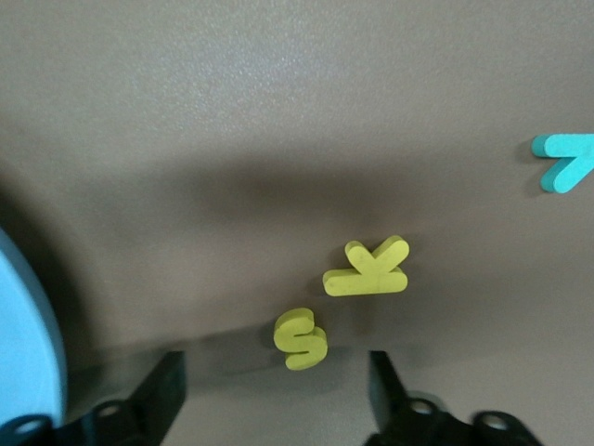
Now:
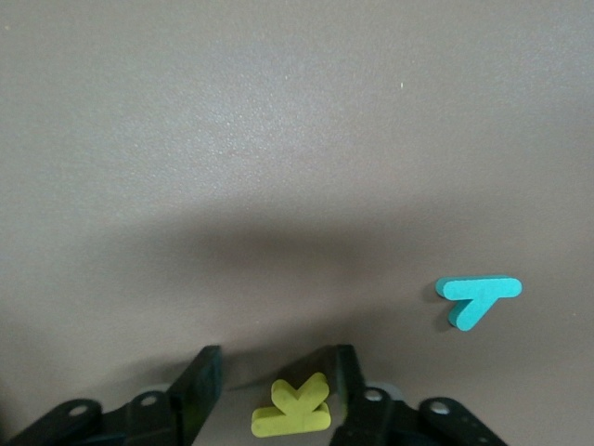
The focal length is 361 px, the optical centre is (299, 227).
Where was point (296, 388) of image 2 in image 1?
[371, 251]
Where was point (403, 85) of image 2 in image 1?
out of view
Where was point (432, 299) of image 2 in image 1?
[525, 160]
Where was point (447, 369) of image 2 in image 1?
[532, 238]
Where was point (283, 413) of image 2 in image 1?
[359, 273]
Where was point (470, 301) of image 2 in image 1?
[572, 159]
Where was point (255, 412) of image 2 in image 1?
[328, 272]
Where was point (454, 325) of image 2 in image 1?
[549, 189]
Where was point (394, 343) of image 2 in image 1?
[479, 206]
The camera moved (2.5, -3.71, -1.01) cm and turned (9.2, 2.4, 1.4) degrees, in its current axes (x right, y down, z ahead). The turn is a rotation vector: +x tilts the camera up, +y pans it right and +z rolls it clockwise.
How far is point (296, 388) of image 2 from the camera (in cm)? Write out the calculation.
Same point in image 1: (371, 251)
Lens distortion: small
Without the rotation = (371, 251) rotated by (-9.2, -2.4, -1.4) degrees = (358, 308)
Parallax in y = 308 - 388 = -80 px
Pixels from centre = 308 - 227 = 81 px
Depth = (focal length · move down - pixels from centre · move ahead) / parallax = (361 · (-3.71) - 81 · (-1.01)) / (-80) = (-1339.31 - (-81.81)) / (-80) = -1257.5 / (-80) = 15.7 cm
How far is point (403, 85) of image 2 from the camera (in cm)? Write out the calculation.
Same point in image 1: out of view, so can't triangulate
Depth by eye ≈ 14.7 cm
